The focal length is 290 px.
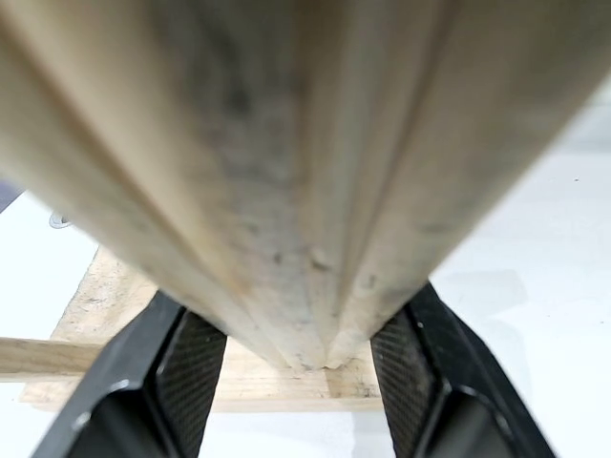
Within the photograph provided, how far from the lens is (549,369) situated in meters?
0.140

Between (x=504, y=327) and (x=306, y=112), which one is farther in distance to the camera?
(x=504, y=327)

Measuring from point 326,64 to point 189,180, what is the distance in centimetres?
2.4

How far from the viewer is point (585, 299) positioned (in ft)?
0.502

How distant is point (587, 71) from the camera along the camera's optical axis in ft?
0.112

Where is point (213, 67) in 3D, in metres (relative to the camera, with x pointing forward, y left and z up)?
(0.032, 0.010, 0.020)

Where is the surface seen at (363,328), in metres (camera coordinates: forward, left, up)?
(0.074, -0.015, -0.022)

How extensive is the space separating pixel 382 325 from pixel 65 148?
69mm

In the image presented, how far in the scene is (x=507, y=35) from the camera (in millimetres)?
31

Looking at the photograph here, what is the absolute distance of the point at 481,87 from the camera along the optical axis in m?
0.035

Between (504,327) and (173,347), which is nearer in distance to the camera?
(173,347)

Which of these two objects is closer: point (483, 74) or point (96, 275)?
point (483, 74)

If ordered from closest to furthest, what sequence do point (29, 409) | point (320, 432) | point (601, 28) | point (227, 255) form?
point (601, 28) < point (227, 255) < point (320, 432) < point (29, 409)

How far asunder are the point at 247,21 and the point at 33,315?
0.297 meters

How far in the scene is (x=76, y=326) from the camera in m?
0.183

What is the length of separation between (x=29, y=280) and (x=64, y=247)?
0.037m

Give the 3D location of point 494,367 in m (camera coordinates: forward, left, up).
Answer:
(0.057, -0.037, -0.024)

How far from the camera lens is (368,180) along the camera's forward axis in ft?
0.141

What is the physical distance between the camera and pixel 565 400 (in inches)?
5.18

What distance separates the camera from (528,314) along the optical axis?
0.156m

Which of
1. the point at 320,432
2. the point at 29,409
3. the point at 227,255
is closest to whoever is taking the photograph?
the point at 227,255

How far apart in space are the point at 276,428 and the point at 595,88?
0.163 metres
